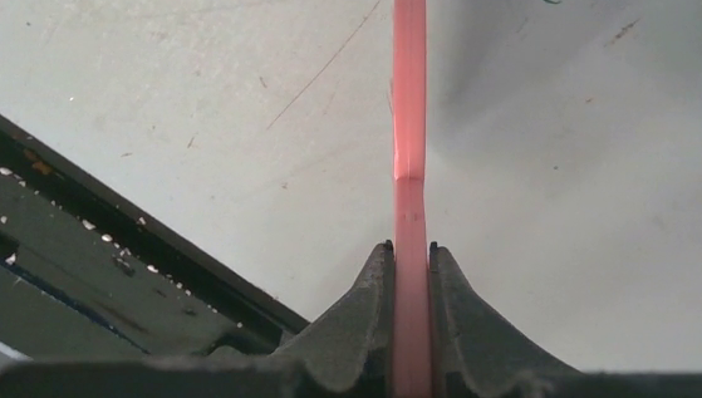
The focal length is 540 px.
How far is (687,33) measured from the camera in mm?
274

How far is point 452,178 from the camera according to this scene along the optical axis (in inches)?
12.75

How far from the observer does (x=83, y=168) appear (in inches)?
13.47

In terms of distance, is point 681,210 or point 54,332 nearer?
point 681,210

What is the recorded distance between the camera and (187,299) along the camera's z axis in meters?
0.376

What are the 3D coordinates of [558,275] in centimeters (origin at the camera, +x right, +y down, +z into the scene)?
(13.8, 5.1, 34.7)

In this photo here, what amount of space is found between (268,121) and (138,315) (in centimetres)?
16.8

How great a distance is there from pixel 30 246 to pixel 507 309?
311 millimetres

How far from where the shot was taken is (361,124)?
0.314 meters

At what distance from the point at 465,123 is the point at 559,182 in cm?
7.0

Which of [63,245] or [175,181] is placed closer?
[175,181]

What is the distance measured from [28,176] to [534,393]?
376 millimetres

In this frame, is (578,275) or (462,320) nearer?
(462,320)

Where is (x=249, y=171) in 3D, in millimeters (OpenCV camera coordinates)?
(-60, -17, 334)

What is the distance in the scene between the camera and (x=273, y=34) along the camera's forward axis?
0.975 ft

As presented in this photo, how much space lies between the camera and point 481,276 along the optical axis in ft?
1.155

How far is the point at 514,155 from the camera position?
12.33 inches

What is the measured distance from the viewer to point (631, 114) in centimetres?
29.6

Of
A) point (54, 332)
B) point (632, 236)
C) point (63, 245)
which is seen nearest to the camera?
point (632, 236)

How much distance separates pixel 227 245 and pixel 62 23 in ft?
0.503

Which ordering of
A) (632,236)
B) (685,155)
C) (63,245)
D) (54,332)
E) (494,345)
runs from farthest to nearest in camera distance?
1. (54,332)
2. (63,245)
3. (632,236)
4. (685,155)
5. (494,345)

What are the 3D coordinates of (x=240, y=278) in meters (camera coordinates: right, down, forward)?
(-0.072, 0.052, 0.372)

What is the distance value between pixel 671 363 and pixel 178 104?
378mm
